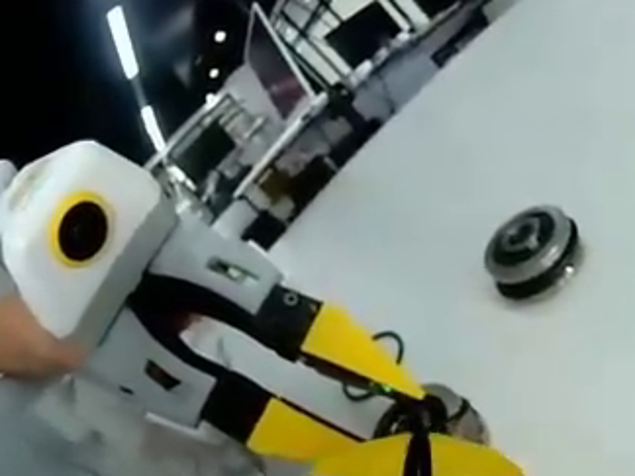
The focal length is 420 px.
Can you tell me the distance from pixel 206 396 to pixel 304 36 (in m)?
5.263

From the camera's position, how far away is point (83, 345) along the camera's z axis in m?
0.147

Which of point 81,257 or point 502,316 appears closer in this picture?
point 81,257

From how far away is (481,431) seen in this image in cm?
12.4

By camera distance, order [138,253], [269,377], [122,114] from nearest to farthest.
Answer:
[138,253] → [269,377] → [122,114]

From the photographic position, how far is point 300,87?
2.550 ft

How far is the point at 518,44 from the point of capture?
489 millimetres

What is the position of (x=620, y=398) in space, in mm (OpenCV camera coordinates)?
(88, 50, 93)

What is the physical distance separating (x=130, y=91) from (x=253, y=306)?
4376 millimetres

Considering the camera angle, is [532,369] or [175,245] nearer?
[532,369]

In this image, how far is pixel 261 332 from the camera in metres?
0.152

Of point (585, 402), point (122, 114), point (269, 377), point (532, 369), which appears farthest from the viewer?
point (122, 114)

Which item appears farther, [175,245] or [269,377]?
[269,377]

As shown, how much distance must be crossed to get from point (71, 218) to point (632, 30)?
41.9 cm

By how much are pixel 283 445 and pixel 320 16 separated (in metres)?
5.042

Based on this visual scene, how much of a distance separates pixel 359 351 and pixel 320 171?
11.569 feet

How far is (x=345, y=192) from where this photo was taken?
1.793 ft

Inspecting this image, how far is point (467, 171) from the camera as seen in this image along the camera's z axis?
0.990 feet

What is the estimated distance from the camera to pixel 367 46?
8.245 ft

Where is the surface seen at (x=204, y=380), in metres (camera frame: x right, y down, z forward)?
(-0.043, 0.052, 0.144)

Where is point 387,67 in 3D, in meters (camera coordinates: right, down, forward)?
(0.364, -0.973, 2.201)

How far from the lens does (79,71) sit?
9.692 ft

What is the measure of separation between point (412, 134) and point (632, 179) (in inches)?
15.16
